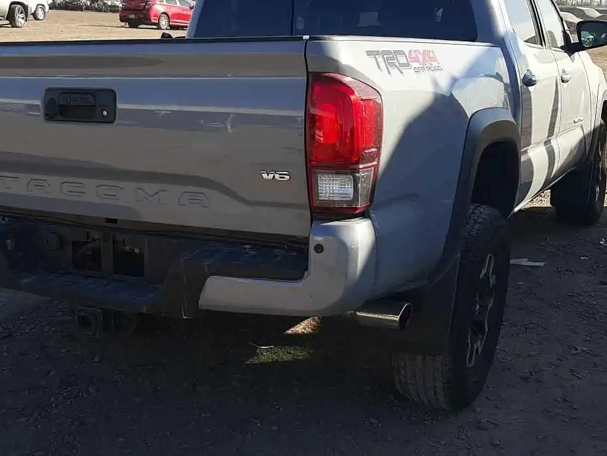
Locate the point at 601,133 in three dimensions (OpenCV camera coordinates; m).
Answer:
(2.35, -0.75, 6.82)

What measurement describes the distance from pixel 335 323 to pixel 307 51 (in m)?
2.30

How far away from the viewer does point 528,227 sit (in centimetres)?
691

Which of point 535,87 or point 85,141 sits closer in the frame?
point 85,141

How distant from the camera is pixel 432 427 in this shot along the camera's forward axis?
3617 millimetres

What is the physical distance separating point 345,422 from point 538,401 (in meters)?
0.93

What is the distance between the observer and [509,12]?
15.0 feet

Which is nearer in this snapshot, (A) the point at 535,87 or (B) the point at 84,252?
(B) the point at 84,252

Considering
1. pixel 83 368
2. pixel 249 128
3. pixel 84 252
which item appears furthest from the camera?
pixel 83 368

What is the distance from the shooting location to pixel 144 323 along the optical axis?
4604 mm

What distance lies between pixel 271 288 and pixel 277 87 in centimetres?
68

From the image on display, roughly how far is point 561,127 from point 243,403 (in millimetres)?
2888

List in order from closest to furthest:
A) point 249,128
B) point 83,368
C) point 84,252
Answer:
1. point 249,128
2. point 84,252
3. point 83,368

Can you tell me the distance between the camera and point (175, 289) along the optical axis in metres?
3.00

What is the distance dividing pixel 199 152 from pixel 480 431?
1716 mm

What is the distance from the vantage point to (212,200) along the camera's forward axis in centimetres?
296

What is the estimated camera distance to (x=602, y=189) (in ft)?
22.8

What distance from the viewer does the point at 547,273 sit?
18.7ft

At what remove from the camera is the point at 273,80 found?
276 centimetres

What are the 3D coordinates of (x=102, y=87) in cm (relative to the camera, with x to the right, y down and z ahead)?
(-75, -52, 305)

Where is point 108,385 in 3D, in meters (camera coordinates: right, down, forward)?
(-0.91, 0.74, 3.86)

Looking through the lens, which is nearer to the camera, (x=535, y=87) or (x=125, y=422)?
(x=125, y=422)

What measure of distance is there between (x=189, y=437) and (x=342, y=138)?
4.87 ft
